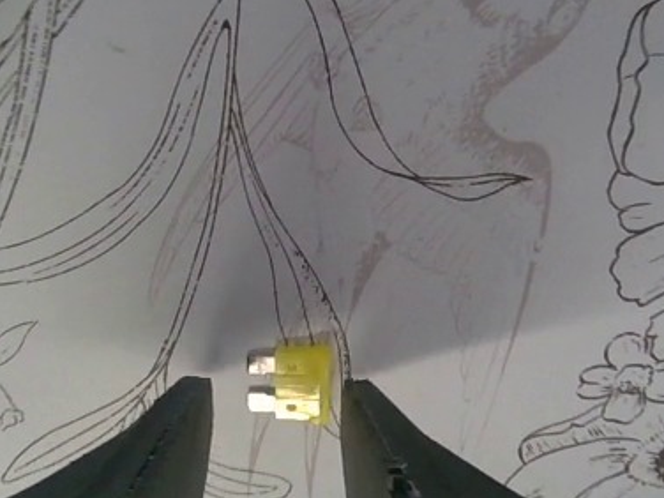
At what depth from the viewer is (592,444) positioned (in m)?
0.168

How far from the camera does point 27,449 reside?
15.8 cm

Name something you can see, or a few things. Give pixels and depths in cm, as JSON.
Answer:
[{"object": "tiny yellow plastic fuse", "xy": [295, 382], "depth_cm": 15.6}]

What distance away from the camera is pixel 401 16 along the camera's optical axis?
0.133m

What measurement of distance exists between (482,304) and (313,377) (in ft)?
0.133

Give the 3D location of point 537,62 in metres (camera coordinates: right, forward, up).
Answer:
(0.039, 0.138, 0.035)

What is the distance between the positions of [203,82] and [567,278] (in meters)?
0.086

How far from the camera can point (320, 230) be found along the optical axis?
146 mm

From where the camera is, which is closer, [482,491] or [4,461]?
[482,491]

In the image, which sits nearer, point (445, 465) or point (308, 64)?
point (445, 465)

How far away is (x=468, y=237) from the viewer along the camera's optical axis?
0.487 feet

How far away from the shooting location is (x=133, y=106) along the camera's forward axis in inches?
5.31

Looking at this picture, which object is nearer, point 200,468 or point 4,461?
point 200,468

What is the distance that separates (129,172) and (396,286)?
0.061 m

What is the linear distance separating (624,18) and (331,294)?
7.7 centimetres

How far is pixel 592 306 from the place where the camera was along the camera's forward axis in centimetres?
15.6

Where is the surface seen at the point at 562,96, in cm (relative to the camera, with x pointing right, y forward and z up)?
(4.4, 14.0, 2.9)

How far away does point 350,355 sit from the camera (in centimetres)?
15.6
